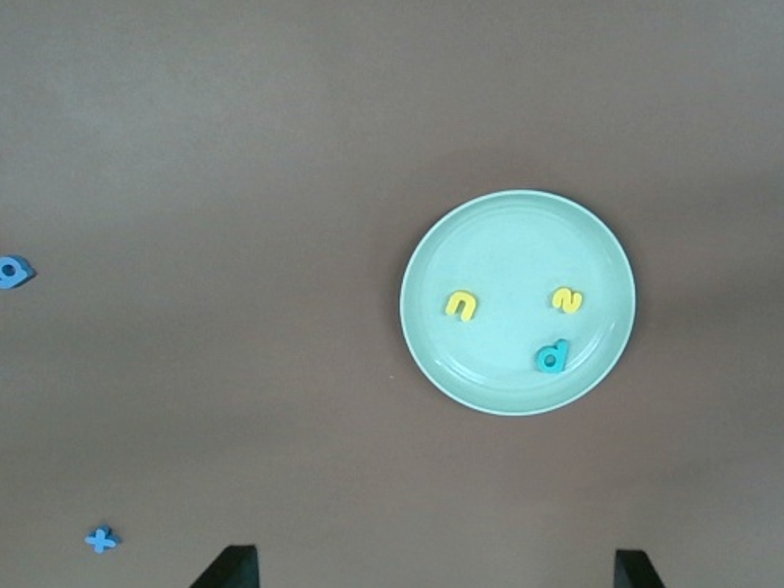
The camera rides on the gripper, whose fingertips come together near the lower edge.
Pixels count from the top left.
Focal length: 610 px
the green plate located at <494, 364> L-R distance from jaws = Right by 26 mm
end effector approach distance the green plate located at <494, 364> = 388 mm
